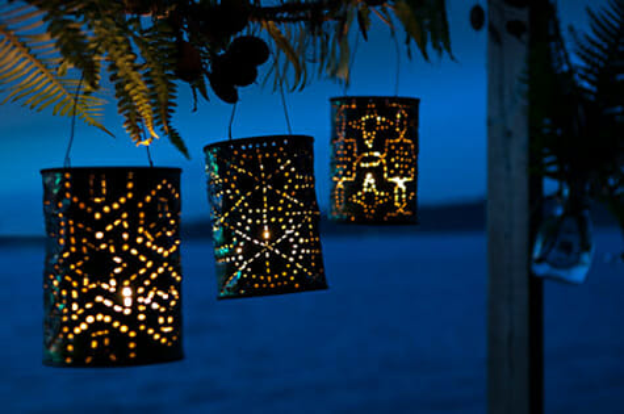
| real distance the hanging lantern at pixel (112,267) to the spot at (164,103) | 104 mm. |
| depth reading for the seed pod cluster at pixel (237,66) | 722 mm. |
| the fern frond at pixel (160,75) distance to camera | 646 mm. |
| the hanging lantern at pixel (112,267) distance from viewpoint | 618 mm. |
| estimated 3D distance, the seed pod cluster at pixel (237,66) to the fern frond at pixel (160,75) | 87 mm. |
